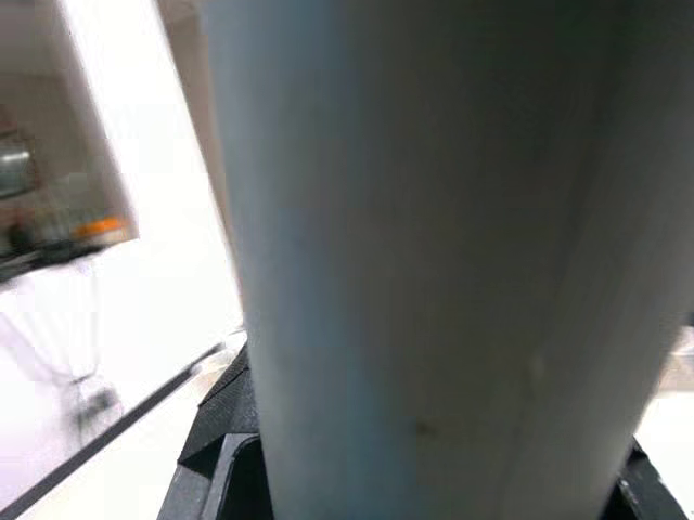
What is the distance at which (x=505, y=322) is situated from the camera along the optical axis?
0.050 metres

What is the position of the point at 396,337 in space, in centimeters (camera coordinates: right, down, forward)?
(0.5, 1.0, 5.2)

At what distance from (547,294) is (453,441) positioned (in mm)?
23

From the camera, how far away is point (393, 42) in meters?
0.045

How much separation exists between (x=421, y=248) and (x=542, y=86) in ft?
0.068

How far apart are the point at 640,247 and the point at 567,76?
21 mm

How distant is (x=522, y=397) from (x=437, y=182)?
0.095ft

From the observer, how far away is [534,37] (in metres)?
0.044

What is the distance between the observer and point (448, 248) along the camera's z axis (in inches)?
1.89

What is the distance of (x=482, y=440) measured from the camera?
56mm

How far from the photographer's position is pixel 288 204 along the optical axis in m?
0.051

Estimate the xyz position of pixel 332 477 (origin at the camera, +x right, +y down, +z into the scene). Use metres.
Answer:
(-0.003, 0.031, 0.061)

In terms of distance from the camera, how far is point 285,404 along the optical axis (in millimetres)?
62

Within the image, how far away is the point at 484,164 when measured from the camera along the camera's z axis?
46mm

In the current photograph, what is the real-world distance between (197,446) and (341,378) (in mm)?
31

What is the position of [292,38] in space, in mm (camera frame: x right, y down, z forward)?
(-6, -23, 47)

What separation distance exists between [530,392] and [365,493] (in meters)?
0.027

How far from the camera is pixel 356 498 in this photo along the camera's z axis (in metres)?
0.062
